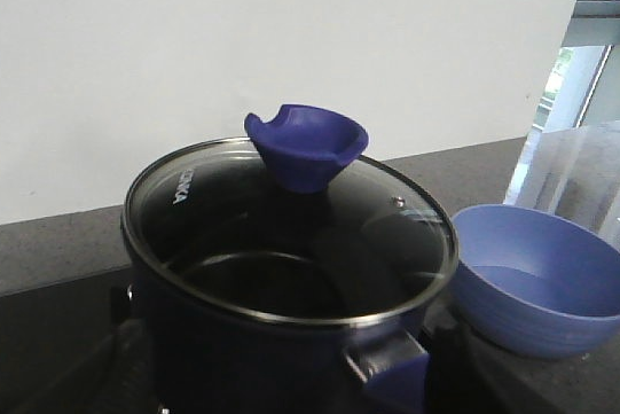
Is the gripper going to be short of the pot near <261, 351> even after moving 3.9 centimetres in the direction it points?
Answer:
yes
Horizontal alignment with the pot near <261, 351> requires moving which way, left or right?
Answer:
left
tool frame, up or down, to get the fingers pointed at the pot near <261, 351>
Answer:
down
